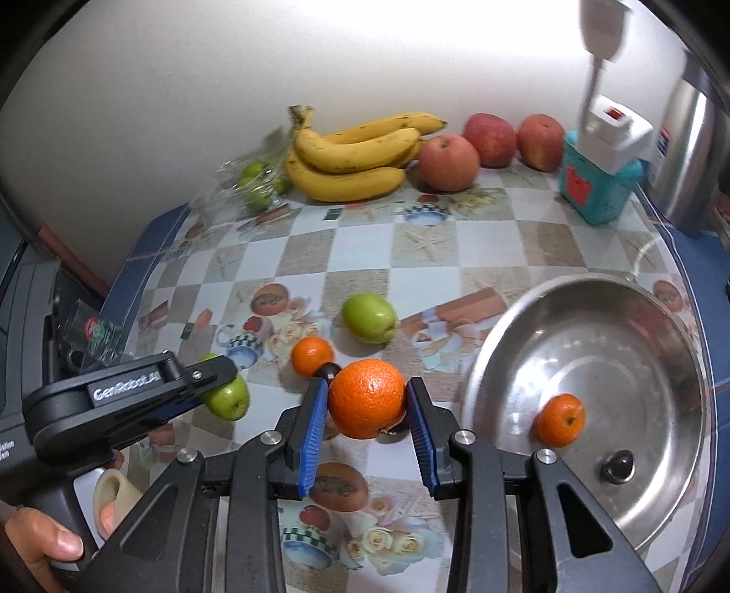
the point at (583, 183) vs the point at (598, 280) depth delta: 3.5 cm
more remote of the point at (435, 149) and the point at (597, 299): the point at (435, 149)
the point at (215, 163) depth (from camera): 46.2 cm
